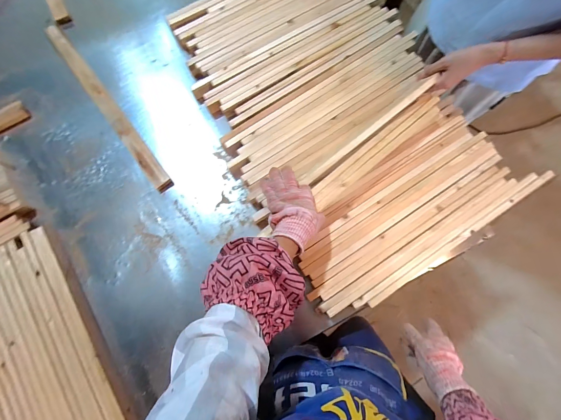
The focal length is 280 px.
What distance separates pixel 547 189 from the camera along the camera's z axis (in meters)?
1.42

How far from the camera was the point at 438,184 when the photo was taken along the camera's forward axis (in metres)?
0.60

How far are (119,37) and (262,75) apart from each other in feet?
1.34

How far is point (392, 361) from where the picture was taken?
20.55 inches

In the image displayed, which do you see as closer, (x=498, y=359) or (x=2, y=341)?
(x=2, y=341)

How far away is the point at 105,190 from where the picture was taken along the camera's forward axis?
62.7 centimetres

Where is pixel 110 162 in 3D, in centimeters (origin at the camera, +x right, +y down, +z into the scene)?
(-39.1, -10.9, 64.6)

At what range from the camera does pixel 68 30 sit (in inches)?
27.51

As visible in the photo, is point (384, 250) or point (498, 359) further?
point (498, 359)

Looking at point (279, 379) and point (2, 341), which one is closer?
point (279, 379)

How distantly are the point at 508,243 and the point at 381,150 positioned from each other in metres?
1.12

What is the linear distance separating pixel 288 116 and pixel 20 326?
674 mm

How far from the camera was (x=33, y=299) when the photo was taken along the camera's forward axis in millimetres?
545

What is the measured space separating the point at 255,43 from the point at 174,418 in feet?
2.37

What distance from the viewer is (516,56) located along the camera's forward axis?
495 mm

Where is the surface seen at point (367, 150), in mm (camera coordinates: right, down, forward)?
(177, -122, 572)

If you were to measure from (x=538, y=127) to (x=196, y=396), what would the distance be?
1854 mm

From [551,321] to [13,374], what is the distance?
1849 mm

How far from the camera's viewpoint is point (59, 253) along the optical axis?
1.883ft

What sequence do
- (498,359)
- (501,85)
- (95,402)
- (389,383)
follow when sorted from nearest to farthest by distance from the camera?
1. (389,383)
2. (95,402)
3. (501,85)
4. (498,359)

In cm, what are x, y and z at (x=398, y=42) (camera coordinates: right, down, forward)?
(28.1, -39.9, 66.8)

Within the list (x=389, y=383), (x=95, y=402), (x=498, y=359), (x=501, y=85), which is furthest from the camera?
(x=498, y=359)

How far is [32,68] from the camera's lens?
0.68 meters
